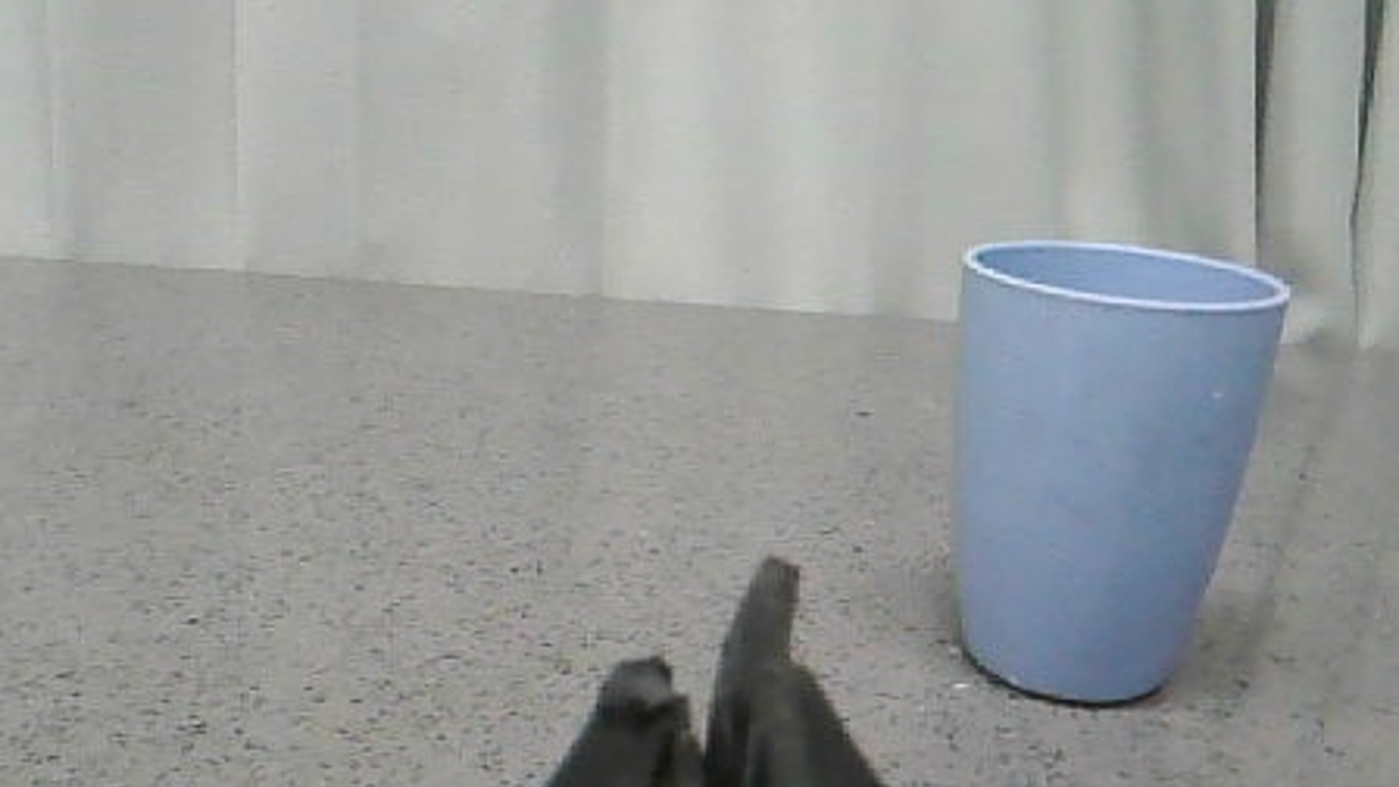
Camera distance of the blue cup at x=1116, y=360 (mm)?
Estimated at 350 millimetres.
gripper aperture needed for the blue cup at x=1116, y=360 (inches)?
Around 2.6 inches, I'd say.
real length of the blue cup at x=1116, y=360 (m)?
It measures roughly 0.123 metres.
